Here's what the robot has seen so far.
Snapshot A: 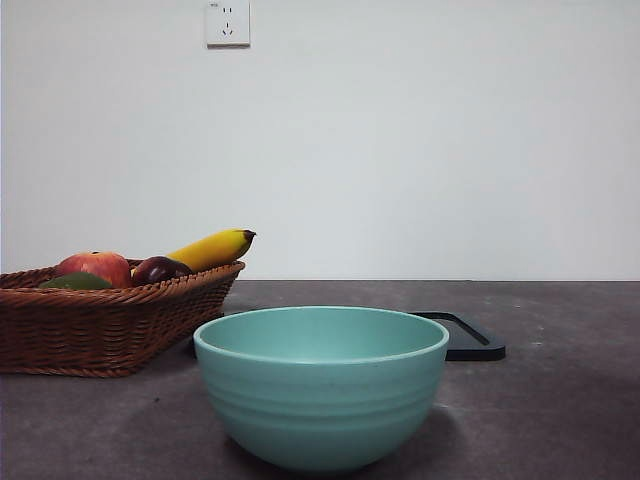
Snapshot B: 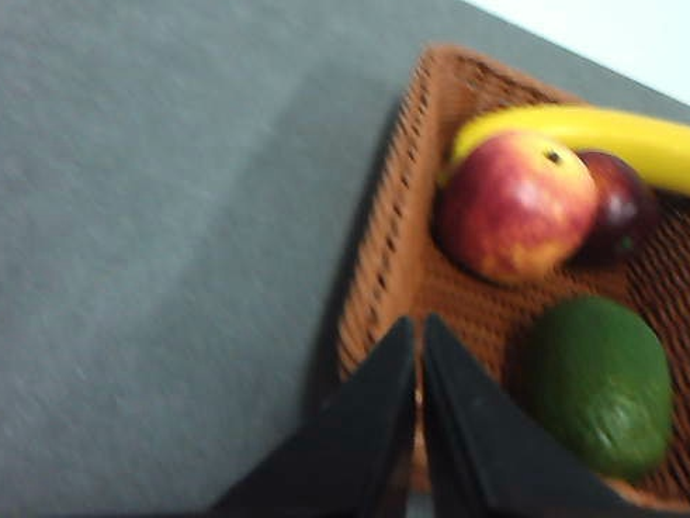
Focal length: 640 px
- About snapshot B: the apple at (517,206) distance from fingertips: 0.17 m
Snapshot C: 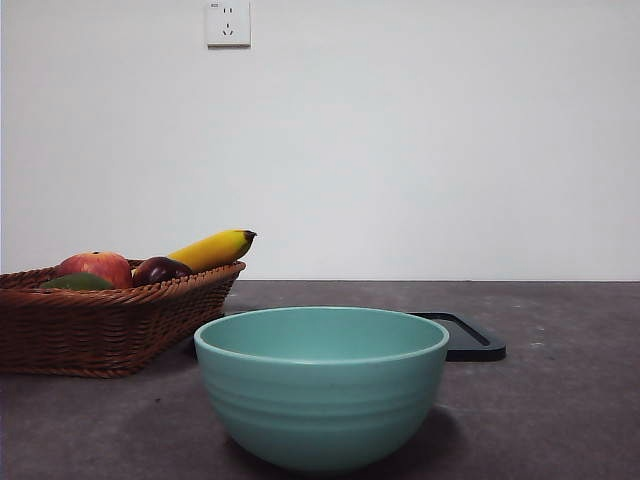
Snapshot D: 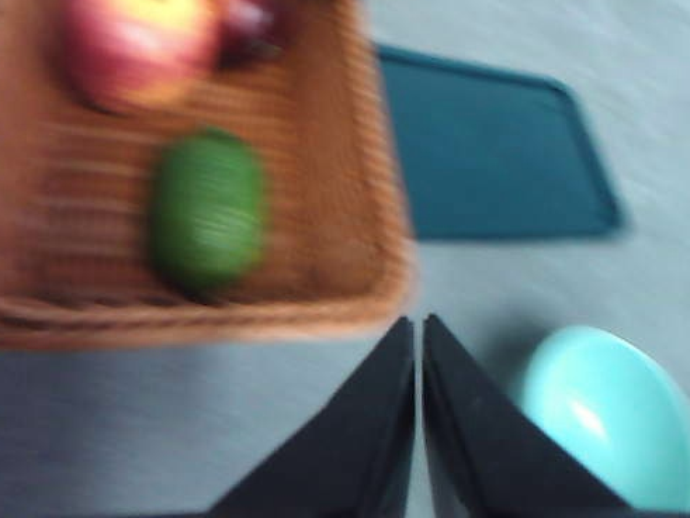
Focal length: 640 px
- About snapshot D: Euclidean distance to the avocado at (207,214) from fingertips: 0.19 m
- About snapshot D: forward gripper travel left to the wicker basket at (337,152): 0.24 m
